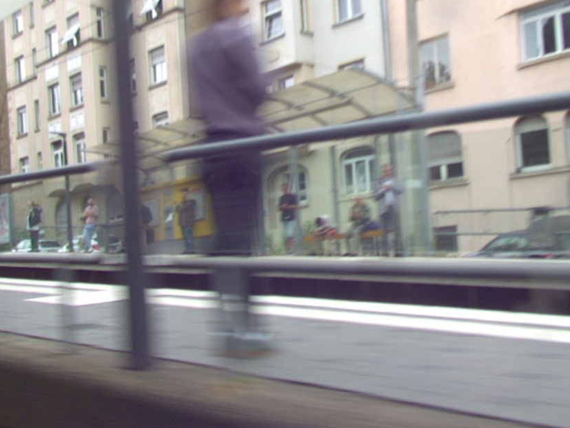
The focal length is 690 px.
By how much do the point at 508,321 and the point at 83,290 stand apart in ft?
14.0

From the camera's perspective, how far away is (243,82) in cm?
310

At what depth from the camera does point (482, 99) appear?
1.87 metres

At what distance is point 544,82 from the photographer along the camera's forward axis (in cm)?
173

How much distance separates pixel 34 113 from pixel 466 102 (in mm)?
46683

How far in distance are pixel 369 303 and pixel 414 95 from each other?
11.3m

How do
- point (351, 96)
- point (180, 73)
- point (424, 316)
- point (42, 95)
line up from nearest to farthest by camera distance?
point (180, 73), point (424, 316), point (351, 96), point (42, 95)

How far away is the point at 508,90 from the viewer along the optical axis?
1.82m

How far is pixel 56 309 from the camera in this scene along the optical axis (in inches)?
202

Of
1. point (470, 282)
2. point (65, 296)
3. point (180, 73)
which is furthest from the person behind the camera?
point (470, 282)

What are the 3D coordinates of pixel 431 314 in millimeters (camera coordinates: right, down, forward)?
(840, 562, 3956)

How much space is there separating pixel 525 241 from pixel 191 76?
190cm

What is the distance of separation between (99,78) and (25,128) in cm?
4590

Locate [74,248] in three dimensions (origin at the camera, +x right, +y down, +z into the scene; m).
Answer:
(-0.98, 0.16, 3.21)

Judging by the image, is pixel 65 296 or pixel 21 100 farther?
pixel 21 100

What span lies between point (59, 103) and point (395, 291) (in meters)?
32.5

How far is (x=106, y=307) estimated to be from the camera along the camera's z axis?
506cm

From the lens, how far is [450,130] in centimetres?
195

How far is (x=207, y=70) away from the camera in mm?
3134

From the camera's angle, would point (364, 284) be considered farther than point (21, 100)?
No

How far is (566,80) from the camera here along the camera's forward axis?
1.72 m

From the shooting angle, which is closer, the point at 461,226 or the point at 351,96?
the point at 461,226

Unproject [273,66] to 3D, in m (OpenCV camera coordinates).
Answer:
(-0.05, -0.61, 2.99)
